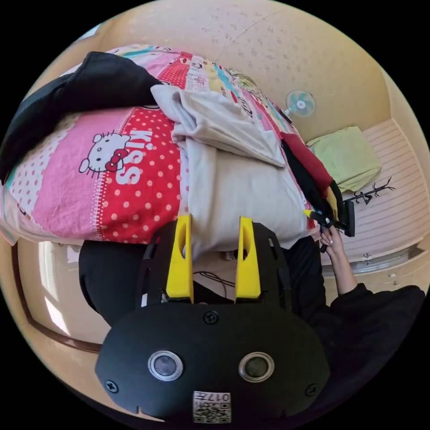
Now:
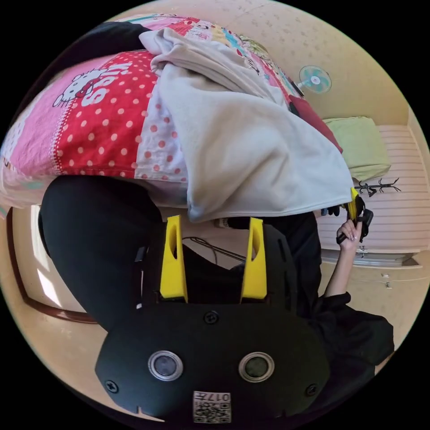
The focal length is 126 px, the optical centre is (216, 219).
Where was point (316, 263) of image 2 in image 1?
[319, 282]
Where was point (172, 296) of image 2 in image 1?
on the gripper
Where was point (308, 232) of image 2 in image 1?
[309, 256]
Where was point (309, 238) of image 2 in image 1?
[311, 261]
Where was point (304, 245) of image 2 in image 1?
[307, 269]
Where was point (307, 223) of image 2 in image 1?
[307, 248]
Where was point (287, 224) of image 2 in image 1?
[290, 252]
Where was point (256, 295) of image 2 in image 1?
on the gripper
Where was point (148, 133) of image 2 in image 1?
[183, 213]
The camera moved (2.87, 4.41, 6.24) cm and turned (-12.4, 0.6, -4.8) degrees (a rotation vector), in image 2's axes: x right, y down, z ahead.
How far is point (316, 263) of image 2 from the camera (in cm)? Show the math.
Match in image 1: (319, 282)
Lens distortion: too large to triangulate
Depth by eye ≈ 36.0 cm
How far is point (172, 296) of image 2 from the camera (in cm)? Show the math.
Match in image 1: it moves with the camera, so can't triangulate
Depth by eye ≈ 6.0 cm
